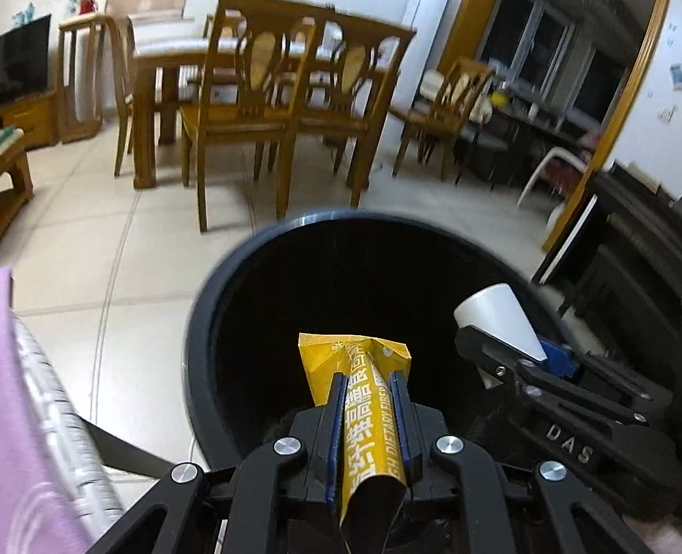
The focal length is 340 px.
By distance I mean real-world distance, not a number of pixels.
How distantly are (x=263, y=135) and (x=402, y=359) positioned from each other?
137.2 cm

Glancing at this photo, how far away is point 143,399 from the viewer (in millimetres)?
815

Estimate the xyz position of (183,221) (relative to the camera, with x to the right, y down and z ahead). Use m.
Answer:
(-0.758, -0.271, 1.475)

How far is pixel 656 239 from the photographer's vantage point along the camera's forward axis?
94.8 cm

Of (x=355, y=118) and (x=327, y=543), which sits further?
(x=355, y=118)

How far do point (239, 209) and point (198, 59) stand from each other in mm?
807

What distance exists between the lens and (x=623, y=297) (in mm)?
1145

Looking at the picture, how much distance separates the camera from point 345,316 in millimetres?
294

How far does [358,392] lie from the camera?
107 millimetres

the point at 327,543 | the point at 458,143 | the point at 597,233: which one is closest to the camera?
the point at 327,543

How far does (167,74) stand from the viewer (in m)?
1.771

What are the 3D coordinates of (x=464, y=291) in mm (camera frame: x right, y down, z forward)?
(111, 13, 290)

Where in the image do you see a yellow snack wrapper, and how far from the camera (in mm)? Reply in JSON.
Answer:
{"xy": [370, 426], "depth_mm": 87}

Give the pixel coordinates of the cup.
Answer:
(495,318)

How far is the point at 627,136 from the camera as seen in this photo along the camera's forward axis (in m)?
1.342

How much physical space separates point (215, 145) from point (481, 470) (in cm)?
142.5

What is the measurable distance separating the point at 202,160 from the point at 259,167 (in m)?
0.646

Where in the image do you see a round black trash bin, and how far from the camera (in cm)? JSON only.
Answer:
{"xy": [202, 339], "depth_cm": 15.1}

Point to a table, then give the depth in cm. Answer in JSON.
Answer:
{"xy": [144, 118], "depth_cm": 139.5}

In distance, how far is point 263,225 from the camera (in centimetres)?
157.2
